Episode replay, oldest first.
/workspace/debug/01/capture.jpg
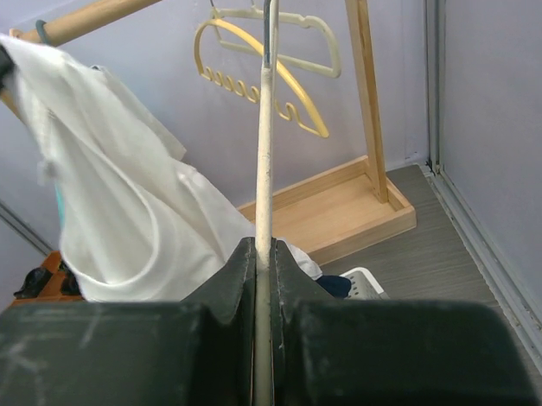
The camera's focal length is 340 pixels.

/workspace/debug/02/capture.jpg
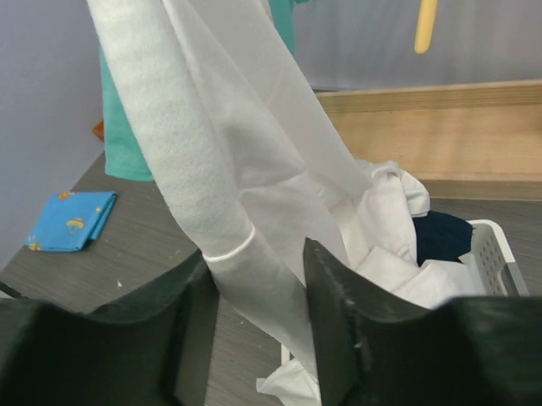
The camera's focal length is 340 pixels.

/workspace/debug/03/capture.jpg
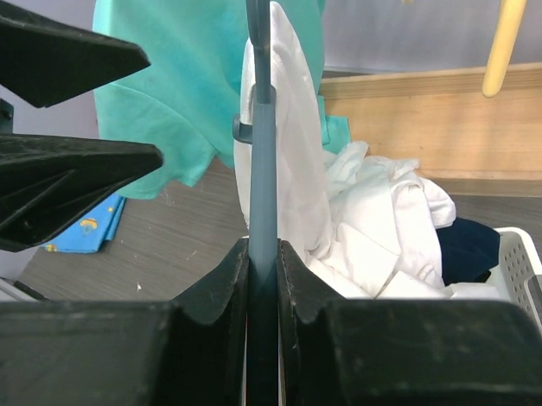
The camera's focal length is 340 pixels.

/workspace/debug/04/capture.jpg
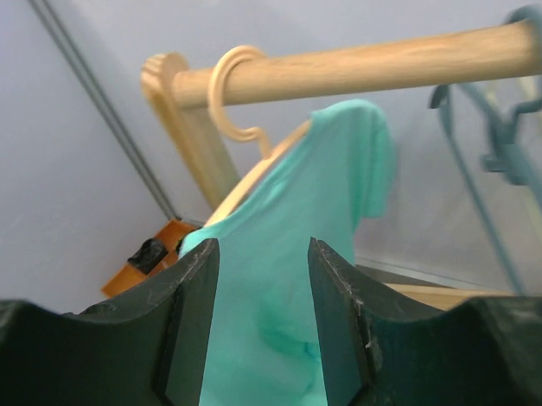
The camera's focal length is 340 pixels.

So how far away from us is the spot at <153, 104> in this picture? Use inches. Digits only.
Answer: 9.5
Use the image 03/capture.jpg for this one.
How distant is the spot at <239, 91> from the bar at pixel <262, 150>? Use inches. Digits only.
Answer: 11.8
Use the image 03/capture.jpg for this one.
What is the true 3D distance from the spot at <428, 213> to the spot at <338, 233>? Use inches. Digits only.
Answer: 4.4
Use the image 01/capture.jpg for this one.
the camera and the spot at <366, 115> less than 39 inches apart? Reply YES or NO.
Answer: YES
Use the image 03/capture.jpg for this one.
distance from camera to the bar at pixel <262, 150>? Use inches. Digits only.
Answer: 5.4
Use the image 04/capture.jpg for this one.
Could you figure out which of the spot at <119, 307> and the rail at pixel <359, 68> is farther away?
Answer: rail at pixel <359, 68>
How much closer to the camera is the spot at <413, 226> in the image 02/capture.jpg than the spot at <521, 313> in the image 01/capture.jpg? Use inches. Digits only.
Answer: 5.1
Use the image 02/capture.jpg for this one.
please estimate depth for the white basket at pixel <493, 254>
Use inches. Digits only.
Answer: 17.9
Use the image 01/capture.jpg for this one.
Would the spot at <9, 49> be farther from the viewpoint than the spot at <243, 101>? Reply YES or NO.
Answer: NO
